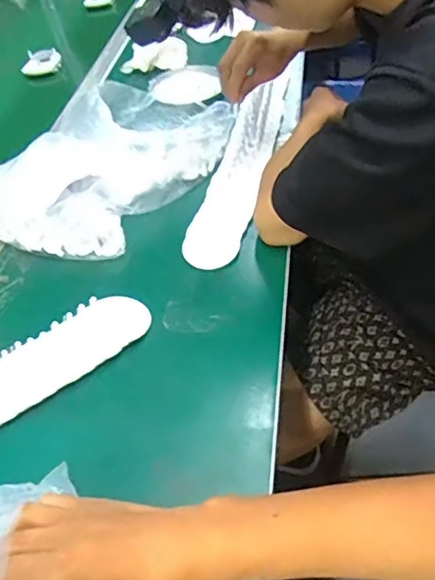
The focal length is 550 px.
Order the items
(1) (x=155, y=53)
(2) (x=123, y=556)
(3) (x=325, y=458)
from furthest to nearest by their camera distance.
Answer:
1. (3) (x=325, y=458)
2. (1) (x=155, y=53)
3. (2) (x=123, y=556)

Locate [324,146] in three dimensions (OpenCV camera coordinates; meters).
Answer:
(0.100, -0.133, 0.500)

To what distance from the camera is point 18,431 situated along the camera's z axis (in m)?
0.49

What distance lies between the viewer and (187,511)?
382 millimetres

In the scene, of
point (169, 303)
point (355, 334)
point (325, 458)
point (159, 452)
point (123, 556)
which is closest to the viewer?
point (123, 556)

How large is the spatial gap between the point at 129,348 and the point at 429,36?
367mm

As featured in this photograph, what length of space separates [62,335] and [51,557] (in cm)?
21.6

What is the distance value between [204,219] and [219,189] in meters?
0.05

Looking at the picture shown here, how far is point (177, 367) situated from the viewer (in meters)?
0.51

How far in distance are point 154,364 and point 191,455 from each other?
9.4cm

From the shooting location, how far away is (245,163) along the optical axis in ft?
2.27

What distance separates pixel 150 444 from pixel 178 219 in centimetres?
28.1

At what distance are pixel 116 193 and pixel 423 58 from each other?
39.7cm

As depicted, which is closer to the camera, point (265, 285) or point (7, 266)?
point (265, 285)

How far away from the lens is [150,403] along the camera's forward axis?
1.608 feet

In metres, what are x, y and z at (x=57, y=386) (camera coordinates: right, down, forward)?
(-0.142, 0.085, 0.500)

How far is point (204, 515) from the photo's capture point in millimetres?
377

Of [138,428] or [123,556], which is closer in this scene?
[123,556]

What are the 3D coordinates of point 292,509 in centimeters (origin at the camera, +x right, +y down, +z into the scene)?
(5.1, 14.8, 37.5)

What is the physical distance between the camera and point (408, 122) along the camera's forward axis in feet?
1.42

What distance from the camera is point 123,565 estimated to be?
34.8 cm

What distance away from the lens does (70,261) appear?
2.066 ft
